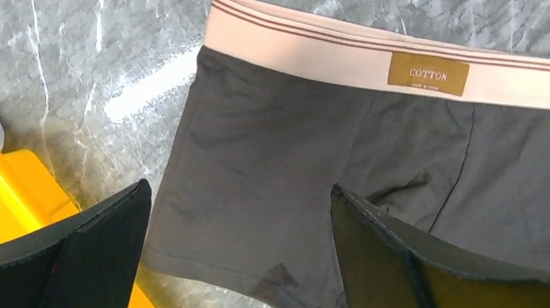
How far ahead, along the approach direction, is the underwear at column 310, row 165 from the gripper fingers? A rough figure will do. Around 8 cm to go.
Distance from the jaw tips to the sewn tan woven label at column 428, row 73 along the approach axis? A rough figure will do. Approximately 13 cm.
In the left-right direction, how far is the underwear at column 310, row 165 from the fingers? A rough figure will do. That's 5 cm right.
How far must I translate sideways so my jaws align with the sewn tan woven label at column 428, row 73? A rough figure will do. Something like 13 cm right.
